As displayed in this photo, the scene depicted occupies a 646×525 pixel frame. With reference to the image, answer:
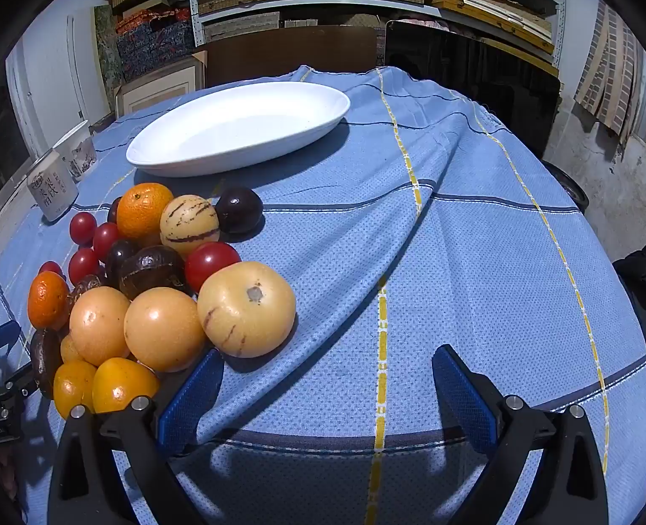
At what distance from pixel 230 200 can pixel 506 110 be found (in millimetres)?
2019

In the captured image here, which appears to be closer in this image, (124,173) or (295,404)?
(295,404)

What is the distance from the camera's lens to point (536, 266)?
137 millimetres

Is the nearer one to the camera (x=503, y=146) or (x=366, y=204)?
(x=366, y=204)

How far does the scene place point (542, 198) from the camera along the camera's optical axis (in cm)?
18.1

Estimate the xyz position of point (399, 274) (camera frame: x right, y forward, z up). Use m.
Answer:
(0.042, 0.140, -0.006)

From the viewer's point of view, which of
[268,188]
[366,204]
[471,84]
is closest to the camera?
[366,204]

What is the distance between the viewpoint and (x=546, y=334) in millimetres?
108

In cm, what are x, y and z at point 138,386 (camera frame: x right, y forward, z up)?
(-7.4, 7.5, -4.8)

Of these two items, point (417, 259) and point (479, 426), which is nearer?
point (479, 426)

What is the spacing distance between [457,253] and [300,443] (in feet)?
0.452

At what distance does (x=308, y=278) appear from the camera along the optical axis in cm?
13.4

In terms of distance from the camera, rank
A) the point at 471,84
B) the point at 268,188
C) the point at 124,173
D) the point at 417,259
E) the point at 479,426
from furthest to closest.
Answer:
the point at 471,84, the point at 124,173, the point at 268,188, the point at 417,259, the point at 479,426

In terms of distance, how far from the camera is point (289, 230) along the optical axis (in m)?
0.164

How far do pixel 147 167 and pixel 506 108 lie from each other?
2075 millimetres

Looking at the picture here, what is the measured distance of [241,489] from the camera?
0.239 ft

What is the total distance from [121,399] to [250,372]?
59 millimetres

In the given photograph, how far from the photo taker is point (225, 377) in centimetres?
10.5

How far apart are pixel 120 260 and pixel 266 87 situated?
0.323m

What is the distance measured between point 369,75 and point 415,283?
50.6cm

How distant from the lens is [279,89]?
313 mm

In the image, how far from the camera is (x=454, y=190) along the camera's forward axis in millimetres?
188

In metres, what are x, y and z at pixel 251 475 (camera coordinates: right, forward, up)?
(-0.031, 0.077, -0.087)
